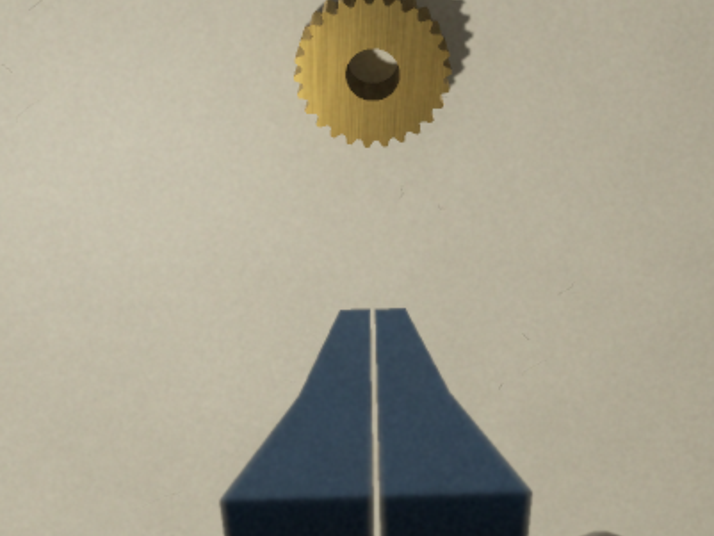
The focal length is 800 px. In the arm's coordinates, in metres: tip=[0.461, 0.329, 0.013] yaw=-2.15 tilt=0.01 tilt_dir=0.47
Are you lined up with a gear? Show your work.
Gear: pixel (387, 97)
Spot straight below the gripper: (373, 79)
Offset right in the picture: about 0.004 m
Offset up in the picture: about 0.000 m
Picture right, in the arm's axes = (cos(yaw), sin(yaw)) = (cos(-2.15), sin(-2.15)) = (-0.547, -0.837)
Picture up, in the arm's axes = (-sin(yaw), cos(yaw)) = (0.837, -0.547)
Move = offset right * picture right + offset up * picture up = 0.004 * (-0.547, -0.837) + 0.000 * (0.837, -0.547) = (-0.002, -0.003) m
Target = tip + move = (0.461, 0.329) + (-0.002, -0.003) = (0.459, 0.326) m
Length of the move = sqrt((-0.002)^2 + (-0.003)^2) = 0.004 m
Lined up (within 0.02 m)? 0.004 < 0.02, so yes
